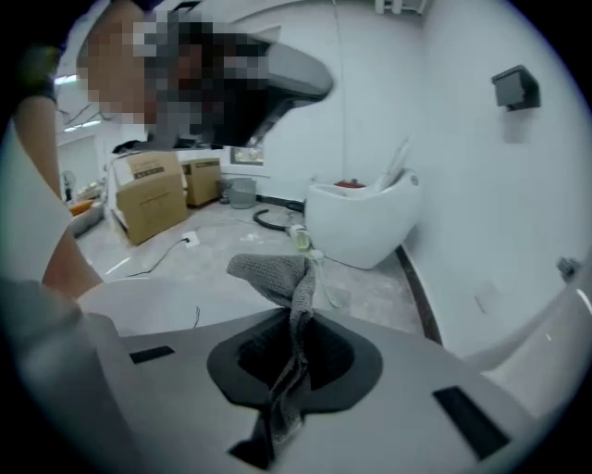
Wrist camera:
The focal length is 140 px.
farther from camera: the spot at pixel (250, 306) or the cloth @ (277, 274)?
The spot at pixel (250, 306)
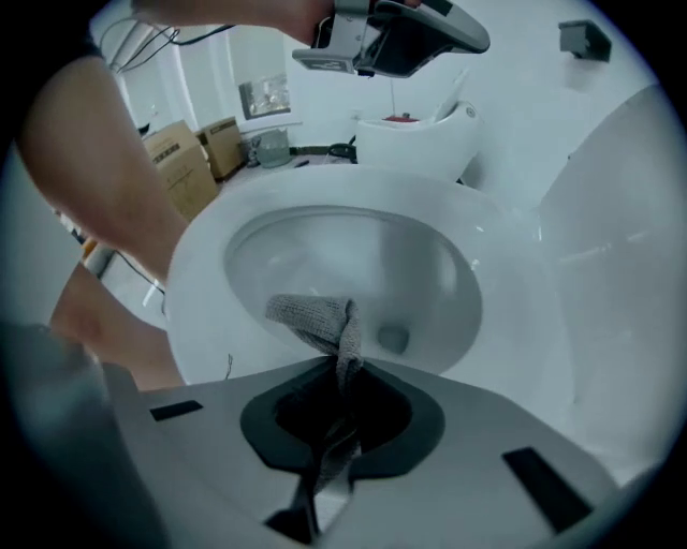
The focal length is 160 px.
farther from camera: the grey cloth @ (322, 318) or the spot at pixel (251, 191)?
The spot at pixel (251, 191)
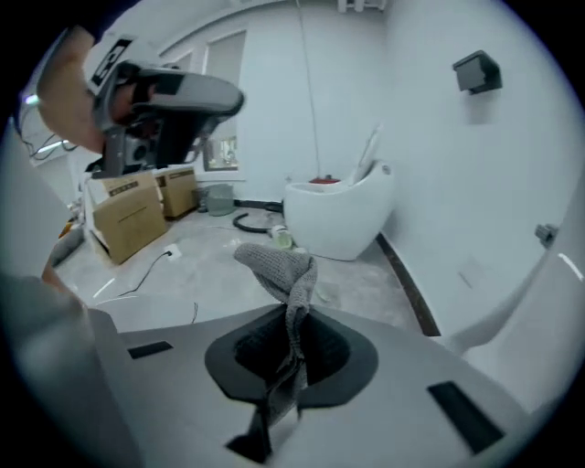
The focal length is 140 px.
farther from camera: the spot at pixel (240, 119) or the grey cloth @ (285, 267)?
The spot at pixel (240, 119)
